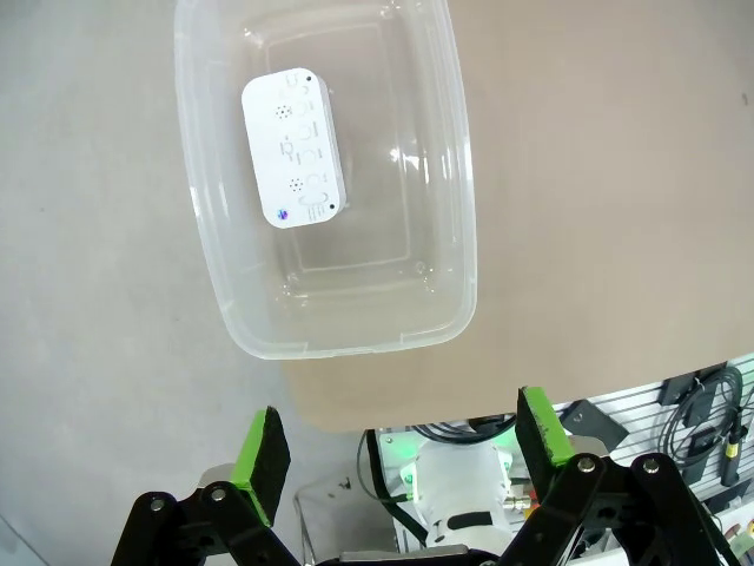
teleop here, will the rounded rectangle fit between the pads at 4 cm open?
No.
